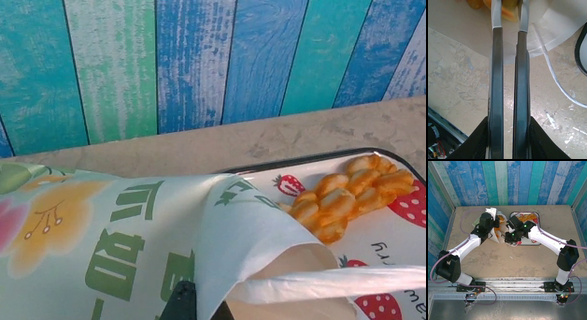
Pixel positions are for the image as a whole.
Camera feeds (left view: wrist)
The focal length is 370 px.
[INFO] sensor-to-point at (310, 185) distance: 43.9 cm.
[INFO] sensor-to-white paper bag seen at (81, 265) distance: 14.4 cm.
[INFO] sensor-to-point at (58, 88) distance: 42.0 cm.
